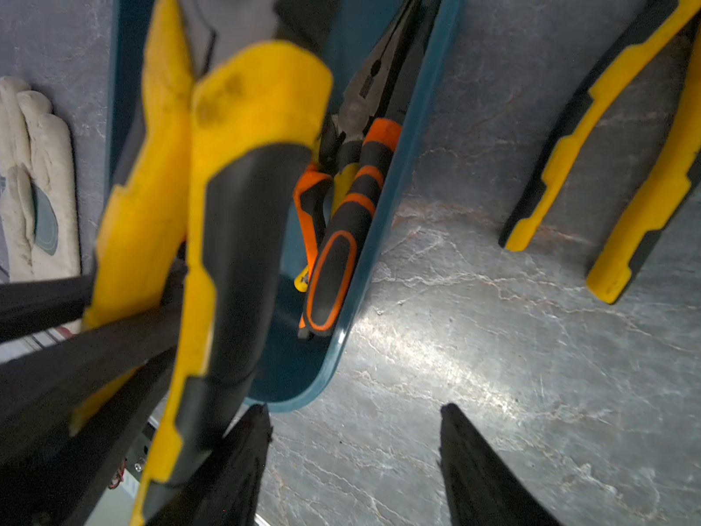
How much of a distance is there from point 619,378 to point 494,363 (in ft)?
0.180

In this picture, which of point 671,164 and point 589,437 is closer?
point 671,164

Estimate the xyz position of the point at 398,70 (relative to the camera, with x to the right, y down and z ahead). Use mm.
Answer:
(24, -92, 149)

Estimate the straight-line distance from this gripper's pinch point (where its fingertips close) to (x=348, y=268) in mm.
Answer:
53

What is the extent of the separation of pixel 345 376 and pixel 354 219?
12.5 centimetres

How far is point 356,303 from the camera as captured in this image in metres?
0.119

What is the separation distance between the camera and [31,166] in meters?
0.308

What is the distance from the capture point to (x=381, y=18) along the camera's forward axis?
0.499 ft

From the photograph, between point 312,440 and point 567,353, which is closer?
point 567,353

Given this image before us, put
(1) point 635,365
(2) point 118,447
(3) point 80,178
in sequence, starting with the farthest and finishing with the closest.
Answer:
(3) point 80,178 → (1) point 635,365 → (2) point 118,447

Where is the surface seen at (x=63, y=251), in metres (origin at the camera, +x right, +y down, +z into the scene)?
(-0.310, -0.011, 0.317)

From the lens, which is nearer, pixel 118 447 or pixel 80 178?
pixel 118 447

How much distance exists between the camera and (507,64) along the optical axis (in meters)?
0.139

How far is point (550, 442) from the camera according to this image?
16.3cm

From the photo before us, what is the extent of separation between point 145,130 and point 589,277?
6.83 inches

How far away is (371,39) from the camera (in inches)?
6.15

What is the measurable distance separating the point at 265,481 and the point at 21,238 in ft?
1.222

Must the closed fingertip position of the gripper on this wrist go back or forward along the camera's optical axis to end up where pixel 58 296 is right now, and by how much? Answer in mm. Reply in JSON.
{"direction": "back", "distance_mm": 21}

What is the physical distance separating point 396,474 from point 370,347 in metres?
0.086

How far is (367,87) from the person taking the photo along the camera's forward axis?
0.153m

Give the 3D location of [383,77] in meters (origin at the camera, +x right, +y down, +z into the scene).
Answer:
(0.017, -0.089, 0.149)

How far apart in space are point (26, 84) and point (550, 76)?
0.458m

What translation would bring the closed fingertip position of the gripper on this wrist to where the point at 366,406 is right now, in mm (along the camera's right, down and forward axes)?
(10, 44, 110)

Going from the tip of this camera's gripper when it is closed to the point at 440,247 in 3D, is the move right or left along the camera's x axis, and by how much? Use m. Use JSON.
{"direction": "right", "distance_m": 0.050}

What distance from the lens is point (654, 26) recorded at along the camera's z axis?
0.106m

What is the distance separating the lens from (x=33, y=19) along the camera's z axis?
279 millimetres

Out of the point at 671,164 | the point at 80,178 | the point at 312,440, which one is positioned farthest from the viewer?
the point at 80,178
